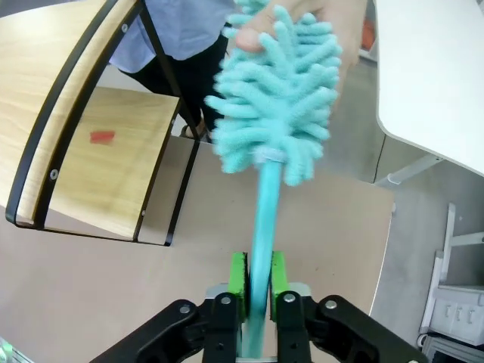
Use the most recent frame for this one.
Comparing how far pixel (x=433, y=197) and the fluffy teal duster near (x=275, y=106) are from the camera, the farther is pixel (x=433, y=197).
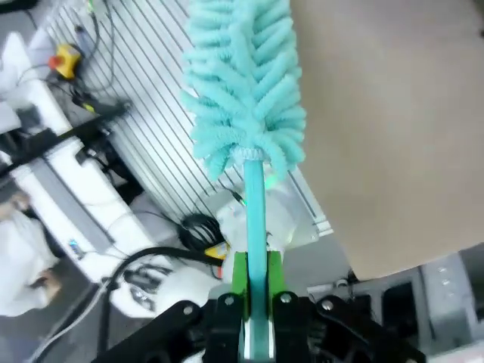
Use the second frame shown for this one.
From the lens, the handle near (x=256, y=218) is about 12.3 cm away.
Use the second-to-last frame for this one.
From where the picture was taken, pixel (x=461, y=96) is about 56.0 cm away.
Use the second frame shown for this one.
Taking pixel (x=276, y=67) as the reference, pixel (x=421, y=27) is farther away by 17.0 cm.
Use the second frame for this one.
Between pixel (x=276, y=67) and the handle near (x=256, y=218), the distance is 7.0 cm.
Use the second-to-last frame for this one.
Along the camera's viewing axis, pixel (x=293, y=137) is 12.8 cm out.
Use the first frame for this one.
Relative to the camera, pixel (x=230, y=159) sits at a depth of 13.6 cm.
